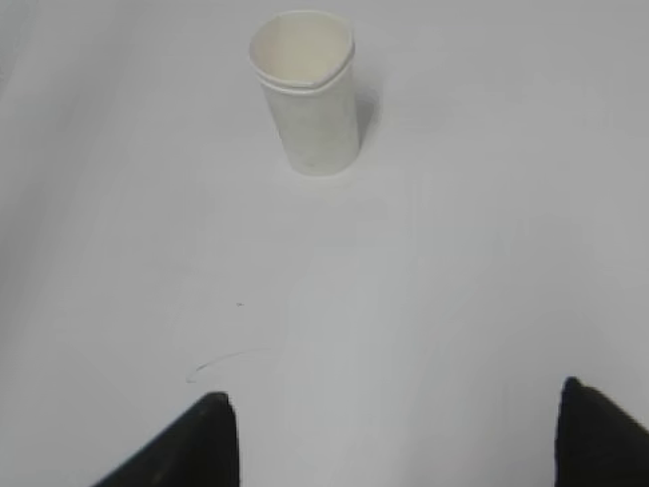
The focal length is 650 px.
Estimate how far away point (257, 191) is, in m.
0.464
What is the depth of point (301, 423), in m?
0.362
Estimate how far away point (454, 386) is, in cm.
36.9
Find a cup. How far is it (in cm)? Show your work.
Location: (307, 91)
Endpoints: (265, 96), (354, 90)
Span in the image = √((354 - 265)² + (96 - 90)²) = 89 px
Physical span ≈ 5.7 cm
Distance from the camera = focal length · physical span / span in the image = 650 · 5.7 / 89 = 41.6 cm
